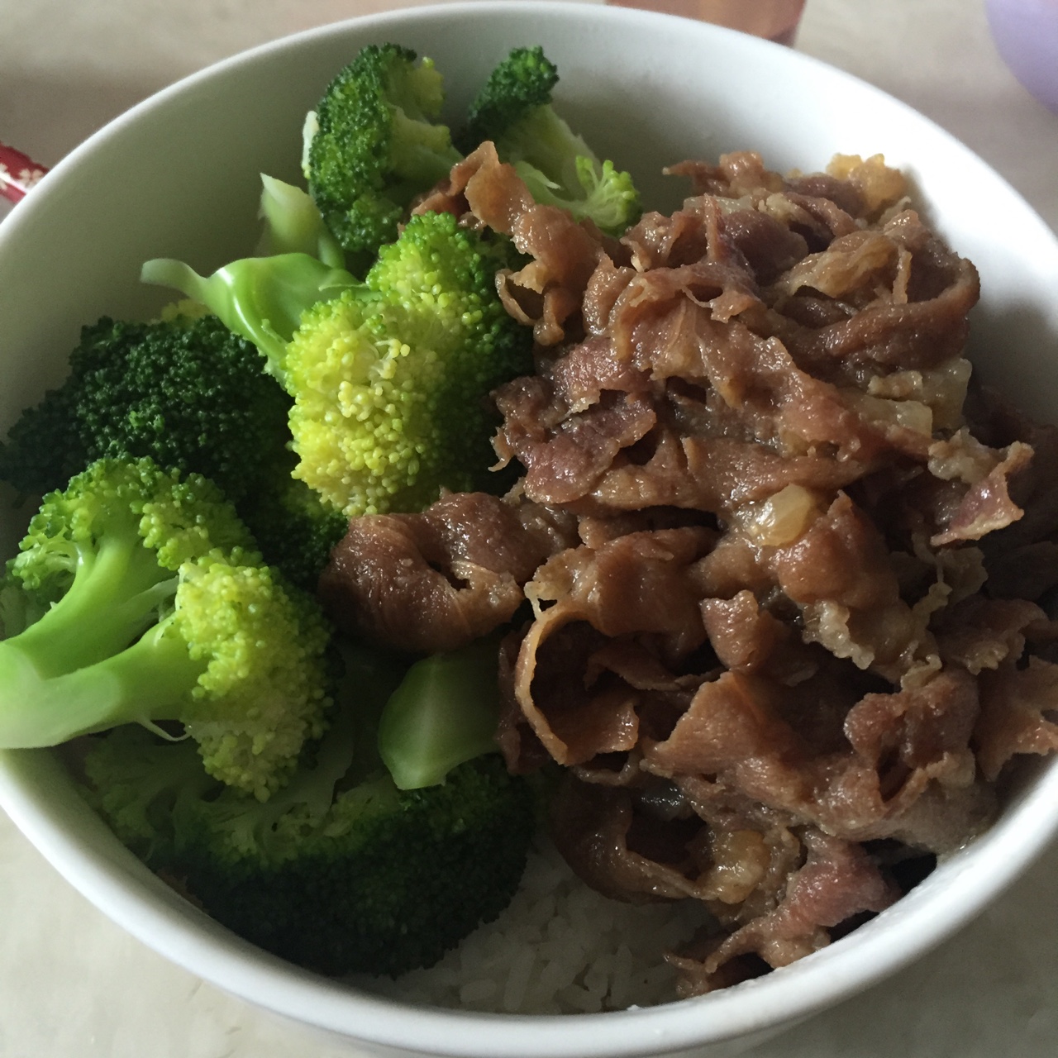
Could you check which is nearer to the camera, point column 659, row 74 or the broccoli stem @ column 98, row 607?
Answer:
The broccoli stem @ column 98, row 607.
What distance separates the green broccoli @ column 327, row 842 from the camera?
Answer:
22.7 cm.
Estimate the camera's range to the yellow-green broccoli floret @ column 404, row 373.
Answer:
23.8 cm.
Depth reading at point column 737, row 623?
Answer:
21.6 cm.
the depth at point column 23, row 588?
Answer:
22.9 cm.
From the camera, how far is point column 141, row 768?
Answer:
22.7 cm.
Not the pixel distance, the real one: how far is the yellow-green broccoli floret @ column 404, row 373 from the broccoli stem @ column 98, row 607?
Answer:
5.6 cm.
